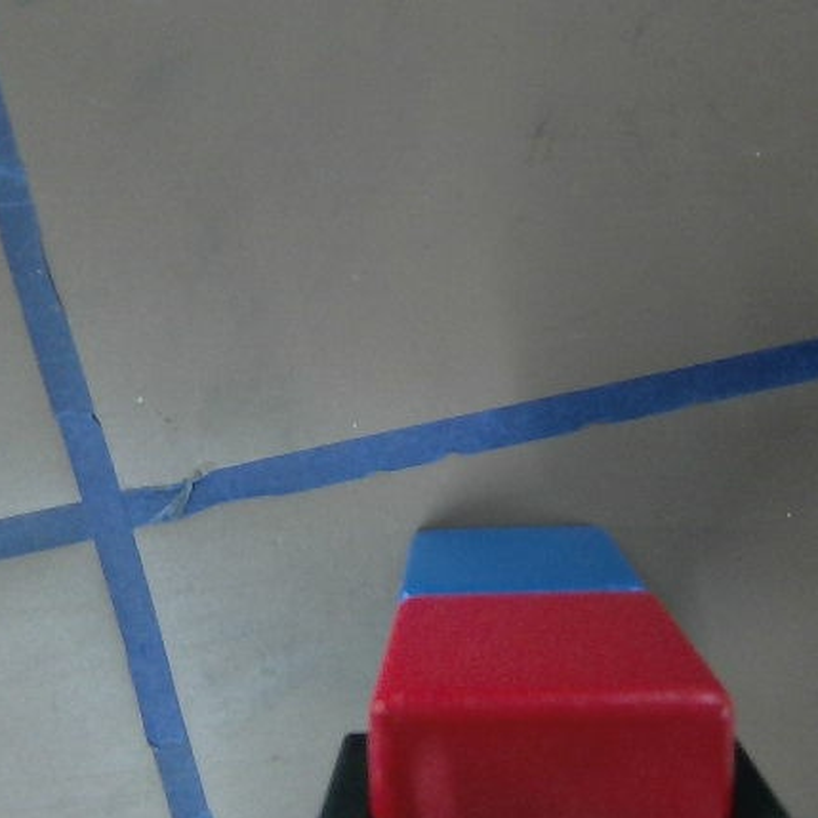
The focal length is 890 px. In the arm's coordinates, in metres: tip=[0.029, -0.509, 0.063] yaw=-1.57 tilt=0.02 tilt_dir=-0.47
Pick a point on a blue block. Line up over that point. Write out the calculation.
Blue block: at (519, 561)
Where the gripper would land: (536, 776)
Error right in the image ≈ 0.000 m
Error up in the image ≈ 0.033 m
Image right, in the arm's axes = (cos(yaw), sin(yaw)) = (cos(-1.57), sin(-1.57)) = (0.001, -1.000)
Image up, in the arm's axes = (-sin(yaw), cos(yaw)) = (1.000, 0.001)
Move = error right · image right + error up · image up = 0.000 · (0.001, -1.000) + 0.033 · (1.000, 0.001) = (0.033, 0.000) m
Goal = tip + move = (0.029, -0.509) + (0.033, 0.000) = (0.062, -0.509) m
Distance to move = √(0.033² + 0.000²) = 0.033 m
Lined up before the move (within 0.02 m)? 0.033 ≥ 0.02, so no
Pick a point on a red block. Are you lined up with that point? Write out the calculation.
Red block: at (553, 765)
Where the gripper would land: (536, 776)
Error right in the image ≈ 0.000 m
Error up in the image ≈ 0.019 m
Image right, in the arm's axes = (cos(yaw), sin(yaw)) = (cos(-1.57), sin(-1.57)) = (0.001, -1.000)
Image up, in the arm's axes = (-sin(yaw), cos(yaw)) = (1.000, 0.001)
Move = error right · image right + error up · image up = 0.000 · (0.001, -1.000) + 0.019 · (1.000, 0.001) = (0.019, 0.000) m
Goal = tip + move = (0.029, -0.509) + (0.019, 0.000) = (0.048, -0.509) m
Distance to move = √(0.019² + 0.000²) = 0.019 m
Lined up (within 0.02 m)? 0.019 < 0.02, so yes
